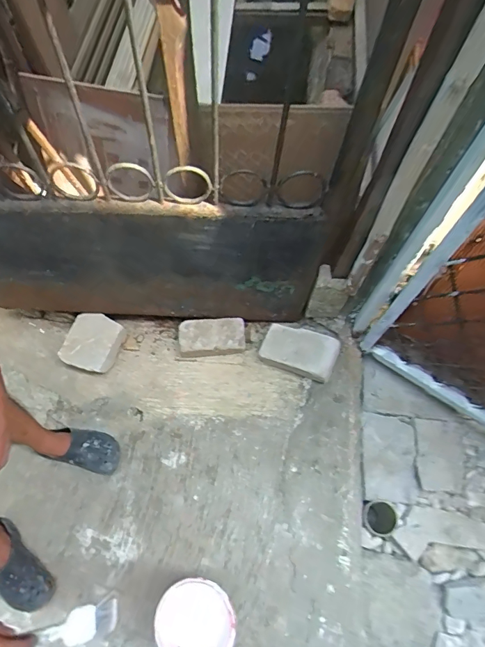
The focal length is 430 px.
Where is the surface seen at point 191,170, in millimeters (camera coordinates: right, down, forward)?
(-97, -282, 810)

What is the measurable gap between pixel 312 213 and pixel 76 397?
2.754ft

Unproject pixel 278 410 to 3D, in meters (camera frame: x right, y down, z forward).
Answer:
(0.098, 0.244, 1.207)

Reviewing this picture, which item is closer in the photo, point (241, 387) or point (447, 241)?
point (447, 241)

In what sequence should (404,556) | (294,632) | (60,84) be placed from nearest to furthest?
(60,84)
(294,632)
(404,556)

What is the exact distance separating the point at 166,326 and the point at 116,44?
78.0cm

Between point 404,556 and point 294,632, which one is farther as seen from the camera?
point 404,556

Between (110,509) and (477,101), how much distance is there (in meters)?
1.15

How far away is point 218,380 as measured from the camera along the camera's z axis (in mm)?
1255

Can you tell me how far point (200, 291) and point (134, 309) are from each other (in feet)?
0.73

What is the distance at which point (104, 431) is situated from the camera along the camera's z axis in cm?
121.1

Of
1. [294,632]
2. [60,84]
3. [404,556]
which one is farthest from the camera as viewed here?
[404,556]

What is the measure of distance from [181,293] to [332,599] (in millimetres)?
813

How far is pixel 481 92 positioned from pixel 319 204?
309 millimetres

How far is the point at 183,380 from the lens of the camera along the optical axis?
1.26 meters

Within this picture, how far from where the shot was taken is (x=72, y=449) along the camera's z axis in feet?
3.66

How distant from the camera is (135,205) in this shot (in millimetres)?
885

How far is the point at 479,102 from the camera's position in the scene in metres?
0.67

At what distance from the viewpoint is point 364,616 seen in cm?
99.8

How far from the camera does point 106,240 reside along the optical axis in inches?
37.57

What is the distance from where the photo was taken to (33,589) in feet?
3.22

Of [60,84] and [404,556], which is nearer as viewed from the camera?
[60,84]

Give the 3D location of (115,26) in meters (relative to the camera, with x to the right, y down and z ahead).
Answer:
(-0.337, -0.778, 1.143)
